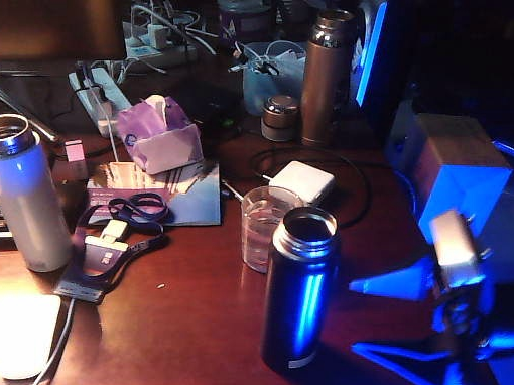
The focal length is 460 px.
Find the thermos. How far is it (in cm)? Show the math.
Position in the image: (299, 287)
Endpoints: (266, 286), (330, 292)
Apparent span = √((330 − 266)² + (292 − 286)²) = 64 px
Physical span ≈ 6.0 cm
Depth = focal length × physical span / apparent span = 460 × 6.0 / 64 = 43.1 cm
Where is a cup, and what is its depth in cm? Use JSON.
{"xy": [265, 228], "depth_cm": 56.3}
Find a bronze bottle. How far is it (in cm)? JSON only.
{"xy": [326, 62], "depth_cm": 73.8}
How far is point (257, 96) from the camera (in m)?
0.89
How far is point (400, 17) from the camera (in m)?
1.01
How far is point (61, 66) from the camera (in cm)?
106.2
